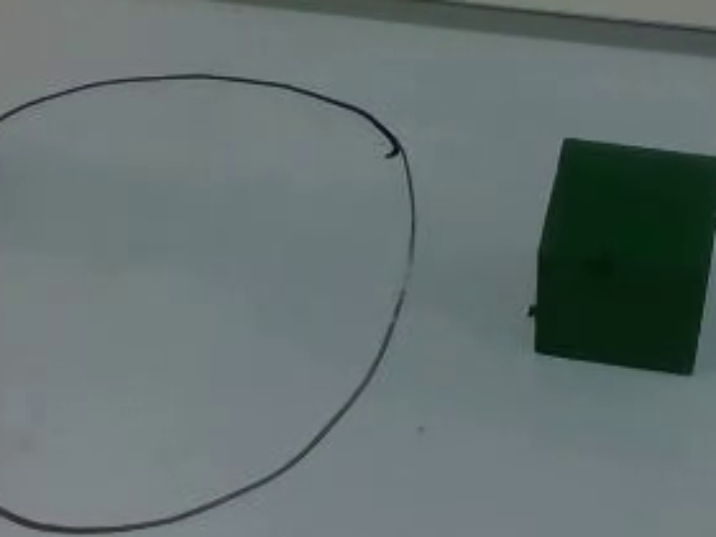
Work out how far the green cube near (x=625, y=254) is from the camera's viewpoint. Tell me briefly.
Around 44.3 cm.

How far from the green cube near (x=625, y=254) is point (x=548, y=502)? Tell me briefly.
It's about 7.5 cm.

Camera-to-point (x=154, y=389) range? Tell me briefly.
It's 48.6 cm away.

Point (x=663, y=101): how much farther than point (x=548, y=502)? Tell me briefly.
11.8 cm.

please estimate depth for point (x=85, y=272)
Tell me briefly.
Its depth is about 52.5 cm.

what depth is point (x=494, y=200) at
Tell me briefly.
53.3 cm or so.

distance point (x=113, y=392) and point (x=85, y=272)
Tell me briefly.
Straight line: 5.5 cm.

